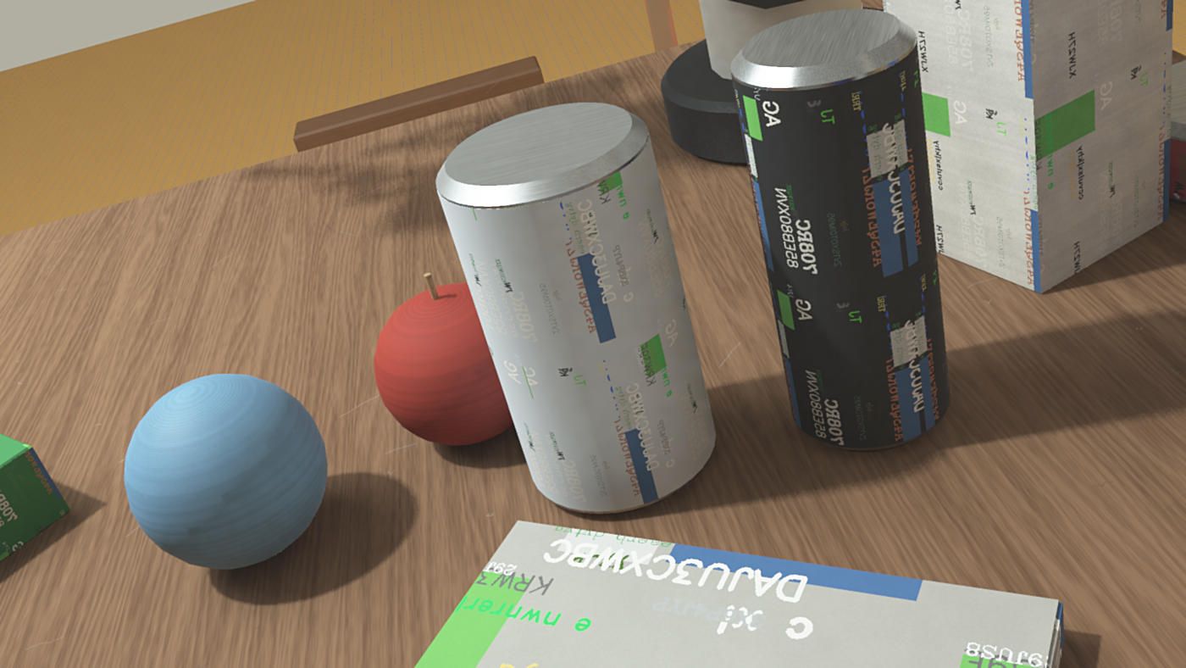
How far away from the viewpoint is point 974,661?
0.286 metres

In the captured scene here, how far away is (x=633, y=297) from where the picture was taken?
346mm

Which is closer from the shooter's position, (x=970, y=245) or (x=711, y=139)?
(x=970, y=245)

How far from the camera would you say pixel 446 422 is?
0.414 metres

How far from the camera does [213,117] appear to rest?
333.5cm

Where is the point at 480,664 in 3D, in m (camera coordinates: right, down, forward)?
(-0.031, 0.092, 0.324)

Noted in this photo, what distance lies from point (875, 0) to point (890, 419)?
1.561ft

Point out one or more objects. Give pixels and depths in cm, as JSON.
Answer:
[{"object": "can", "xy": [846, 224], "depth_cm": 33.6}]

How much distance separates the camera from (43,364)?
23.27 inches

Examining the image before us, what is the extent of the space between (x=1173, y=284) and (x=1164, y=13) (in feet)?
0.317

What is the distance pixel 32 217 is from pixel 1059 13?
301.2cm

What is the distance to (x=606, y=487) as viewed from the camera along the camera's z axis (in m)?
0.376

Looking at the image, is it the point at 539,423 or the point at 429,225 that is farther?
the point at 429,225

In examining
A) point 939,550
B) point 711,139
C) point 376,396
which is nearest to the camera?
point 939,550

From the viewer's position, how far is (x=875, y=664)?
11.53 inches

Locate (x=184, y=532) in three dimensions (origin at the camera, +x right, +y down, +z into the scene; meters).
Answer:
(-0.131, 0.064, 0.374)

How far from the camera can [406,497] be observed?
422mm

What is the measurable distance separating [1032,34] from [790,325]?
0.129 meters
